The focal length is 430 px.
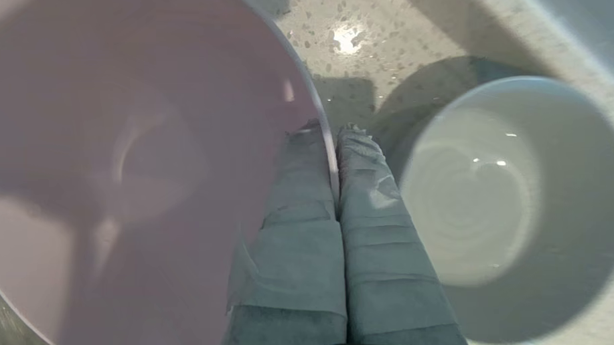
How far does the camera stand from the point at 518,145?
235mm

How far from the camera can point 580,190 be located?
22.4cm

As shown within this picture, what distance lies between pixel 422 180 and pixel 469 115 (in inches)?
1.62

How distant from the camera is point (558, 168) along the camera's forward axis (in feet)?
0.757

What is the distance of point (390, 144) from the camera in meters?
0.226

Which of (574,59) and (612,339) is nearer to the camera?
(574,59)

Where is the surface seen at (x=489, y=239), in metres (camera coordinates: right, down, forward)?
(0.102, 0.038, 0.246)

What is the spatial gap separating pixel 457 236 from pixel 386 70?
0.325 feet

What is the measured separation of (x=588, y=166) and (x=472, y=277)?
0.082 m

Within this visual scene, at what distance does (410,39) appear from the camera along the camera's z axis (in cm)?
22.2

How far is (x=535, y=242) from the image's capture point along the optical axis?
0.247 meters

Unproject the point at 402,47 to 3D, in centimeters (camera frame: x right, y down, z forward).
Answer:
(4.8, -6.4, 22.1)

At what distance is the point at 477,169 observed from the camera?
237 millimetres

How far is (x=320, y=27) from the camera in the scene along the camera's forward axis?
0.214m

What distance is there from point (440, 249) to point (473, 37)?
0.112m

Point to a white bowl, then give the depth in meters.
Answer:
(493, 188), 0.241 meters
